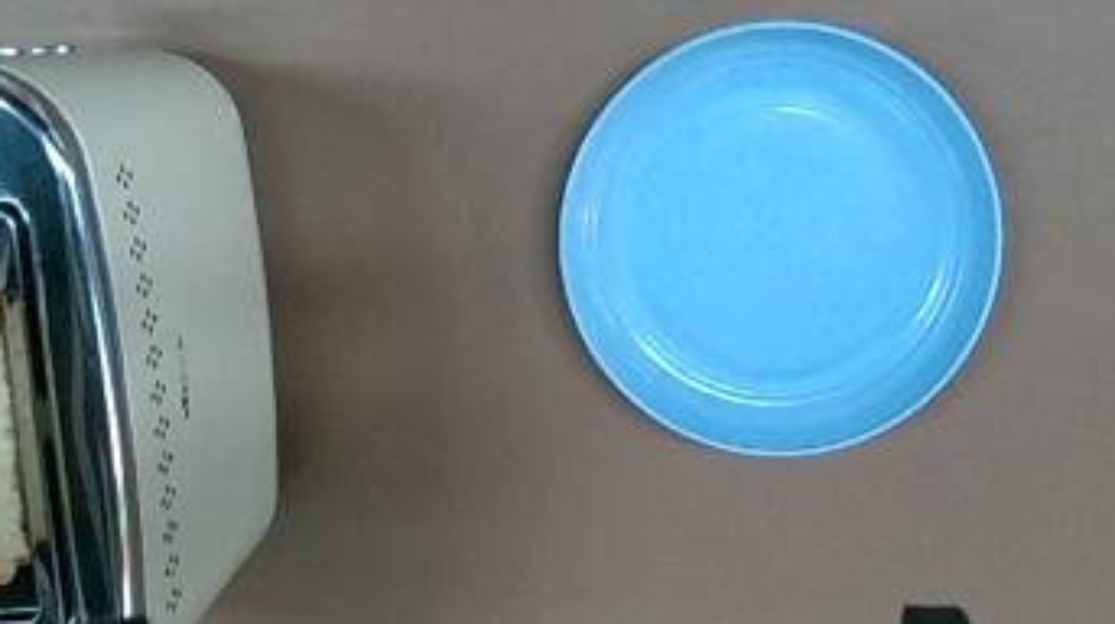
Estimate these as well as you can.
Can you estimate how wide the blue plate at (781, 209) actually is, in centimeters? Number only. 20.0
